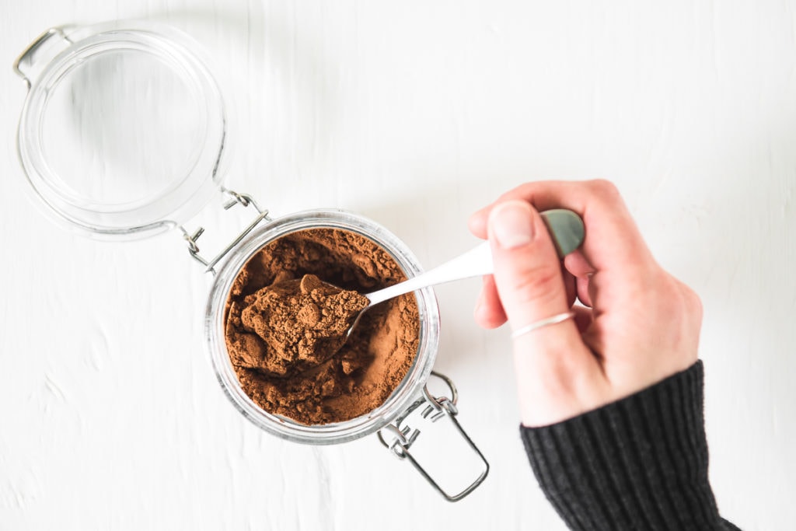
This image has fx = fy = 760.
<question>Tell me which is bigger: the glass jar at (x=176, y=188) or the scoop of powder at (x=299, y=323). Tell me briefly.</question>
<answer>my pick is the glass jar</answer>
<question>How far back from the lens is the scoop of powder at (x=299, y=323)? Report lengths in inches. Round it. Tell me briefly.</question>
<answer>Estimated at 11 inches.</answer>
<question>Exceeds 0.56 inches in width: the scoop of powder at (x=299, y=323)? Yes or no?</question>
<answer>Yes</answer>
